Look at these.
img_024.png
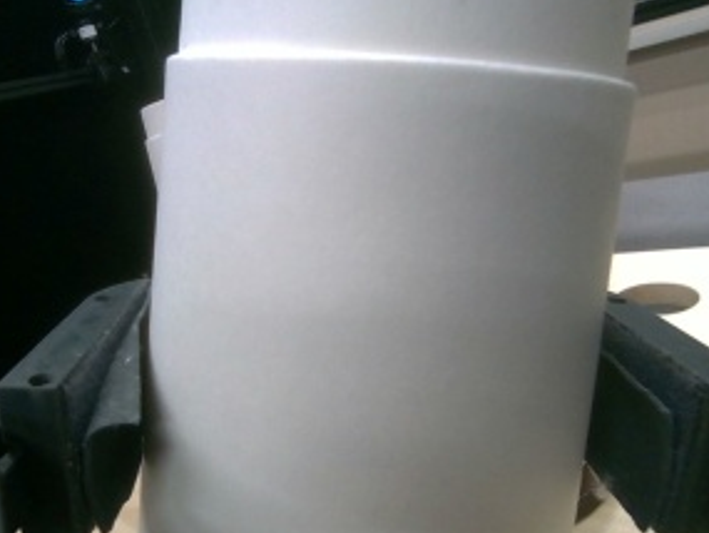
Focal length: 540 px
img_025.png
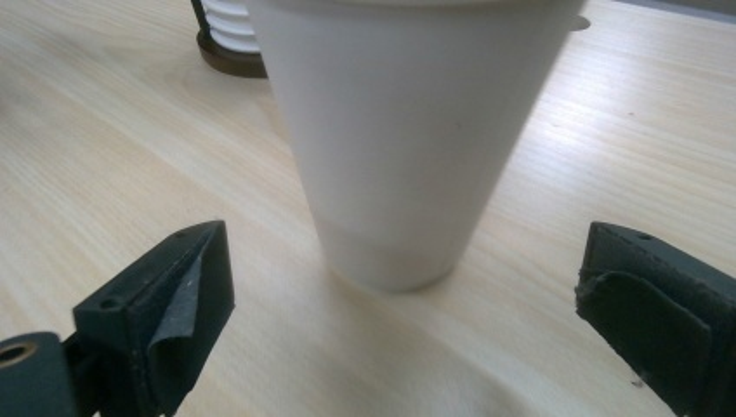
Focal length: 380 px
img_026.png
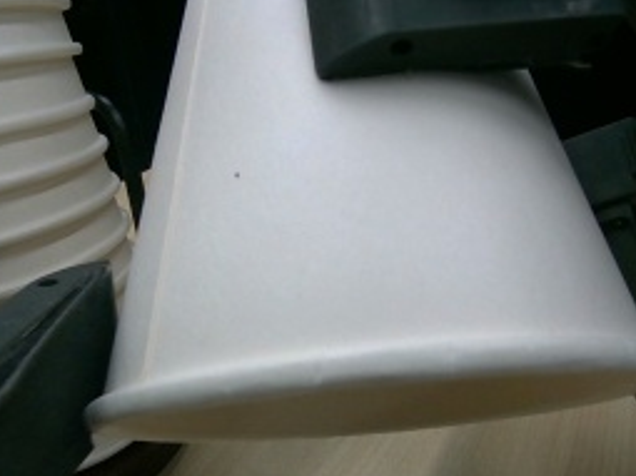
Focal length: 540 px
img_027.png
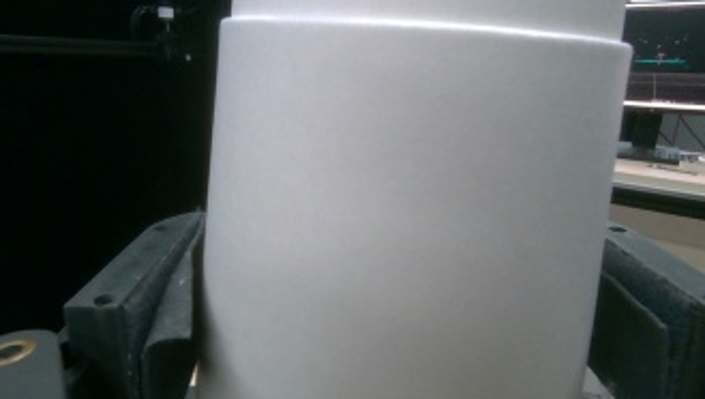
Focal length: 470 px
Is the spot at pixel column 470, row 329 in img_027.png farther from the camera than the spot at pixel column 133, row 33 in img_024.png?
no
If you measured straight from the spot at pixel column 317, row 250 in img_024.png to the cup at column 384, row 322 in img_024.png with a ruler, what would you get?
about 0.01 m
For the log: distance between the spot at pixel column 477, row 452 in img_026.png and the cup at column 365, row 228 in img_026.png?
about 0.16 m
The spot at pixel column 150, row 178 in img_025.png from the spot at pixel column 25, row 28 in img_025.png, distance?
about 0.24 m
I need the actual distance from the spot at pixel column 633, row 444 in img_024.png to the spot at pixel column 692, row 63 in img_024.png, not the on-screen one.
about 1.69 m
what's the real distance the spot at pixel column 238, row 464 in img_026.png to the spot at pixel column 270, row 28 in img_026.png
about 0.16 m
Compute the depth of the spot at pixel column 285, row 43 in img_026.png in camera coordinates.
about 0.08 m
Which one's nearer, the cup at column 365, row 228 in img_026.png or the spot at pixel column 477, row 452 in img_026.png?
the cup at column 365, row 228 in img_026.png
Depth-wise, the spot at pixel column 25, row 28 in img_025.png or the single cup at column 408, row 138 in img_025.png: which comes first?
the single cup at column 408, row 138 in img_025.png
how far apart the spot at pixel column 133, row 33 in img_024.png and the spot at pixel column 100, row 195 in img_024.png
about 0.46 m
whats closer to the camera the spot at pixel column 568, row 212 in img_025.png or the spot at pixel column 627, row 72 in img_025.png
the spot at pixel column 568, row 212 in img_025.png
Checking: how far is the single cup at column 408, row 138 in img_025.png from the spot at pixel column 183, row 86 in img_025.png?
about 0.22 m
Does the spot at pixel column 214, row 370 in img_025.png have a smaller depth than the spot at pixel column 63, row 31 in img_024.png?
yes
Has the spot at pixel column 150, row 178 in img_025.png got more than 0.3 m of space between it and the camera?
no
